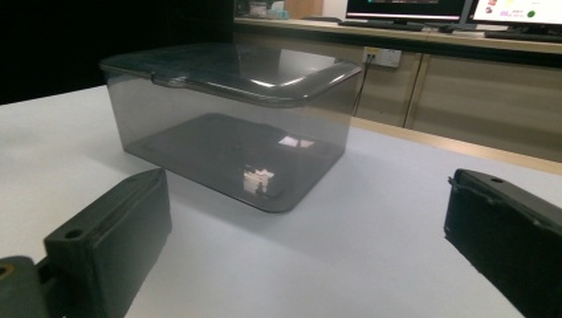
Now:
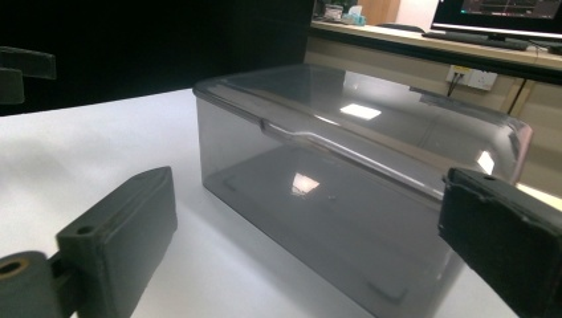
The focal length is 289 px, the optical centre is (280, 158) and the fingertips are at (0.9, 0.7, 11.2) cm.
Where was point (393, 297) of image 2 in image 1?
[274, 196]
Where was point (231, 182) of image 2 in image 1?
[150, 145]
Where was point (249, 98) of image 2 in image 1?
[144, 62]
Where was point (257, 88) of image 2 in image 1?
[154, 57]
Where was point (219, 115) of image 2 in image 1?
[123, 82]
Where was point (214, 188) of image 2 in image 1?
[135, 151]
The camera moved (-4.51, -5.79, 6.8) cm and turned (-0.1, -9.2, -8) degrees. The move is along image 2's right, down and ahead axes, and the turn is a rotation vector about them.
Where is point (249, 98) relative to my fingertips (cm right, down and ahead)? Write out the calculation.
Match in image 1: (144, 62)
Lens distortion: small
Without the rotation = (144, 62) rotated by (0.1, 9.2, 8) degrees = (210, 53)
Disparity in y = 53 - 98 = -45 px
Pixels from centre = 53 - 158 = -105 px
Depth = (focal length · move down - pixels from centre · move ahead) / disparity = (289 · (-5.79) - (-105) · 6.8) / (-45) = (-1673.31 - (-714)) / (-45) = -959.31 / (-45) = 21.3 cm
Right of the camera = (x - centre x) · depth / focal length = (249 - 280) · 21.3 / 289 = -2.3 cm
Down from the camera = (y - centre y) · depth / focal length = (98 - 158) · 21.3 / 289 = -4.4 cm
From the fingertips = (right, down, depth) - fingertips = (-2.3, -4.4, 21.3) - (0.9, 0.7, 11.2) = (-3.2, -5.1, 10.1) cm
Between the fingers? no
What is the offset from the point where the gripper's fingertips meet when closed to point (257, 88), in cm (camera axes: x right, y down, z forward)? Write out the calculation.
Match in image 1: (154, 57)
Lens distortion: small
Without the rotation = (154, 57) rotated by (0.1, 9.2, 8) degrees = (220, 49)
Disparity in y = 49 - 88 = -39 px
Pixels from centre = 49 - 158 = -109 px
Depth = (focal length · move down - pixels from centre · move ahead) / disparity = (289 · (-5.79) - (-109) · 6.8) / (-39) = (-1673.31 - (-741.2)) / (-39) = -932.11 / (-39) = 23.9 cm
Right of the camera = (x - centre x) · depth / focal length = (257 - 280) · 23.9 / 289 = -1.9 cm
Down from the camera = (y - centre y) · depth / focal length = (88 - 158) · 23.9 / 289 = -5.8 cm
From the fingertips = (right, down, depth) - fingertips = (-1.9, -5.8, 23.9) - (0.9, 0.7, 11.2) = (-2.8, -6.5, 12.7) cm
Between the fingers? no
